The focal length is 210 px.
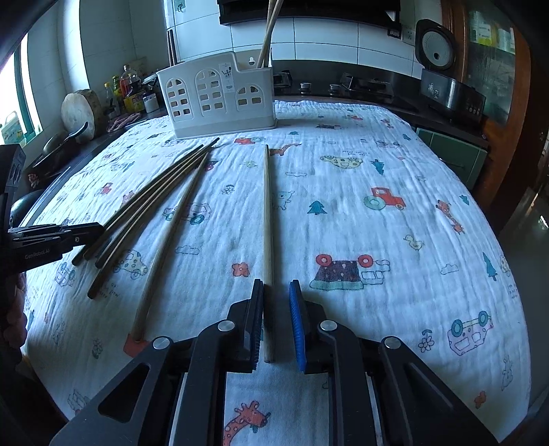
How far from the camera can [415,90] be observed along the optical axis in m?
0.761

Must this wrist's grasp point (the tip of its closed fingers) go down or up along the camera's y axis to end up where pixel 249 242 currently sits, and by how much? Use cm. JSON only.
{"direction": "up", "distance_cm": 3.0}

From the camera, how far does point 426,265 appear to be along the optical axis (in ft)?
0.421

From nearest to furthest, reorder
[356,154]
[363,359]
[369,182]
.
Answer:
1. [363,359]
2. [369,182]
3. [356,154]

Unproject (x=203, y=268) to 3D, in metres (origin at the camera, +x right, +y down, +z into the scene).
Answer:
(-0.050, 0.024, 0.143)

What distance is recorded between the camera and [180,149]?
0.299 meters

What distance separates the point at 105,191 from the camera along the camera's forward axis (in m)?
0.242

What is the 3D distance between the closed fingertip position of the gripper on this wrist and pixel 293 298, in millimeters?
31

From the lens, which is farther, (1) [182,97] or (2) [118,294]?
(1) [182,97]

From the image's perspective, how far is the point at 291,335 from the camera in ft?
0.357

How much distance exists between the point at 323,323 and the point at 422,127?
30.38 inches

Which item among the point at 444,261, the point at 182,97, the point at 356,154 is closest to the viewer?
the point at 444,261

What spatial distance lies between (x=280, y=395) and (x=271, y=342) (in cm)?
3.1

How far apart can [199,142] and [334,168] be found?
224mm

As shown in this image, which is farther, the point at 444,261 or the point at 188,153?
the point at 188,153

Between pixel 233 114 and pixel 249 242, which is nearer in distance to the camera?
pixel 249 242

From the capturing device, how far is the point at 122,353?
0.097m

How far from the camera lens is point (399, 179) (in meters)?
0.204

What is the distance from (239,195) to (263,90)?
0.198 metres

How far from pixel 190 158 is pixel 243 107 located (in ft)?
0.402

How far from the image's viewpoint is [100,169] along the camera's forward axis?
1.030 ft

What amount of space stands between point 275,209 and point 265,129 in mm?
201

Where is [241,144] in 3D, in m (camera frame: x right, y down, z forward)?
(-0.047, -0.127, 0.281)

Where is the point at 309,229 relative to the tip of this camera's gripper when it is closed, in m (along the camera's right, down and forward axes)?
(0.027, -0.040, 0.032)

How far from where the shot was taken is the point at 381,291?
0.397ft

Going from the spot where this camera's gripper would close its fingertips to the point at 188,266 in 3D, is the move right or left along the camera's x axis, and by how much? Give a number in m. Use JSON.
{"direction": "left", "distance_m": 0.064}

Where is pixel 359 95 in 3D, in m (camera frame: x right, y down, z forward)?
(0.318, -0.512, 0.616)
